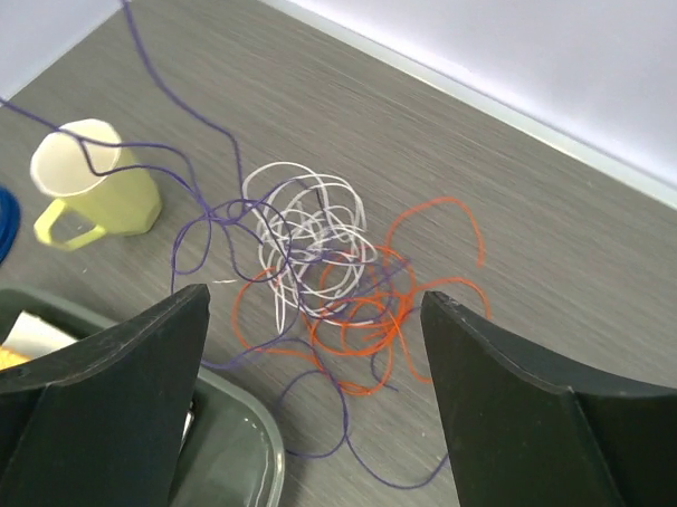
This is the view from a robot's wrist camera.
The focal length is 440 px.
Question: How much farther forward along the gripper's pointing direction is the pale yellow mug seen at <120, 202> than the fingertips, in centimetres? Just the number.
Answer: 21.3

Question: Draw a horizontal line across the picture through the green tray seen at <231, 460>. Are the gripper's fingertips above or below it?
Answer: above

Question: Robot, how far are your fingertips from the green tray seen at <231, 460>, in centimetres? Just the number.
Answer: 29.1

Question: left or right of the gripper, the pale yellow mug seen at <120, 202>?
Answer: left

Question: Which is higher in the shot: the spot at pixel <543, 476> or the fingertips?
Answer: the fingertips

